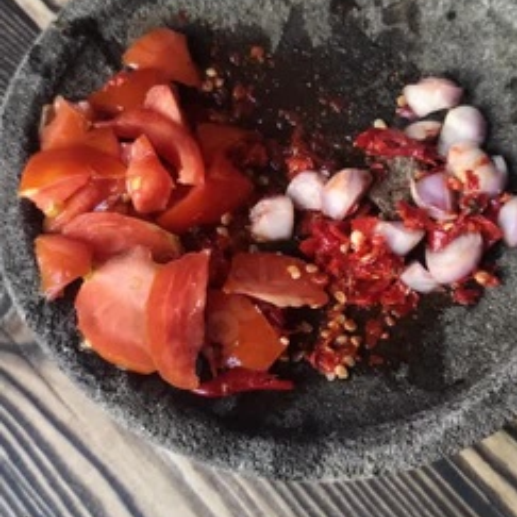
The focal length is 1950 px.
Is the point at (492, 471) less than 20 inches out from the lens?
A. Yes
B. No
B. No
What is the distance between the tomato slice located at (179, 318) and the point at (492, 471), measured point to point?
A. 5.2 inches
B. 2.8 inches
A. 5.2 inches
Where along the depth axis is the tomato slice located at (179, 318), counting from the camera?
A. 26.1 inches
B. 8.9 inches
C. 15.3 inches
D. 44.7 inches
A. 26.1 inches
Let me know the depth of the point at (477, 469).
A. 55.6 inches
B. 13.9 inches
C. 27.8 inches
C. 27.8 inches
